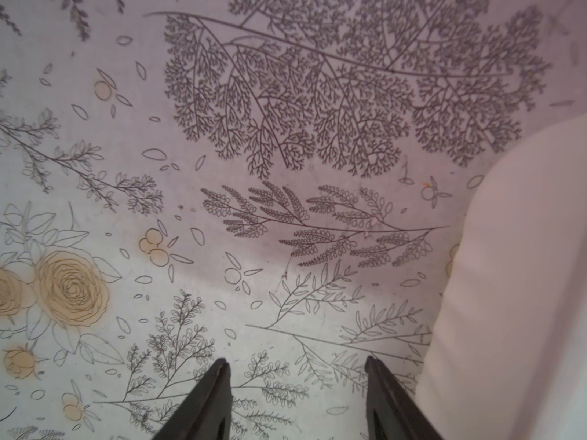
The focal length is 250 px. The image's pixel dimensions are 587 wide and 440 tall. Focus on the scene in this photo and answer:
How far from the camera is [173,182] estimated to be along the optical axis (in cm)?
11.2

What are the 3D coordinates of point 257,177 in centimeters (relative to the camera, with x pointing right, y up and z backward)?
(-1.5, 1.7, -10.8)

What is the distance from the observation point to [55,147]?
4.51 inches

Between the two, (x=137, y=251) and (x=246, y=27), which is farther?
(x=137, y=251)

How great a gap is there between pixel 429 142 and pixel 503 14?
0.047 meters

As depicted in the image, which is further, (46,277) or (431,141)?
(46,277)

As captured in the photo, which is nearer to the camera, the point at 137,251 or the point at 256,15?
the point at 256,15

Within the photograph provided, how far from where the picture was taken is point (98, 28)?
4.12 inches

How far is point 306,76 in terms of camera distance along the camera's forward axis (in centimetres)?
10.0

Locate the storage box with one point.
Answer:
(552, 267)

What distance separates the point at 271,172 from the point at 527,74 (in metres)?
0.105

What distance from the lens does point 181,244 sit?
11.7cm

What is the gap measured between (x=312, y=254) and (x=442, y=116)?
0.247 ft

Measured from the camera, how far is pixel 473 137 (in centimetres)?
9.6

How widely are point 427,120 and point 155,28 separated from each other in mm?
113

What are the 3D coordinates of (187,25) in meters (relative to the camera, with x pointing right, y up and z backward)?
(-0.041, 0.071, -0.101)

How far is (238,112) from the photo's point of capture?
0.105m

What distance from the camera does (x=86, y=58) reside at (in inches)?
4.21
